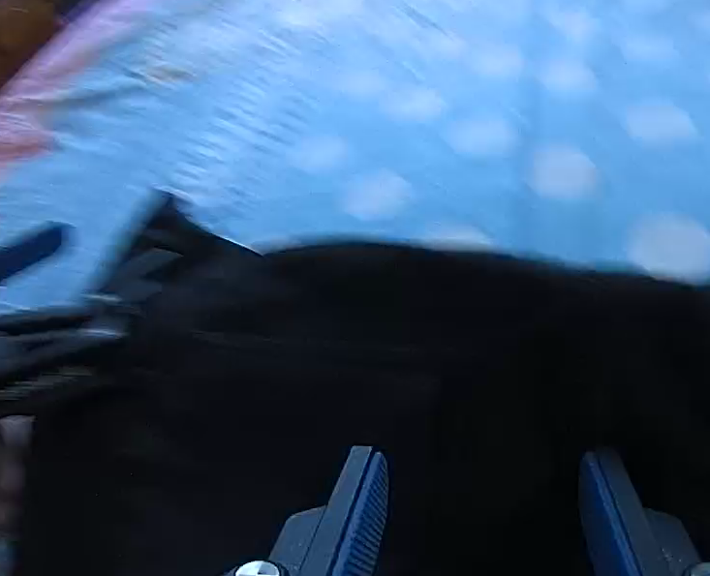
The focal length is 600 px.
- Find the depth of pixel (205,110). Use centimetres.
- 43.0 cm.
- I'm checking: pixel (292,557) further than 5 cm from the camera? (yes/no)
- Yes.
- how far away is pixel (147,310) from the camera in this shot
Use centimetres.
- 22.3 cm.
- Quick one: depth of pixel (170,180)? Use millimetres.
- 373 mm.
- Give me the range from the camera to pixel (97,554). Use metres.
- 0.196 m.
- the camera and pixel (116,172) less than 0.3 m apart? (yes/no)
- No.
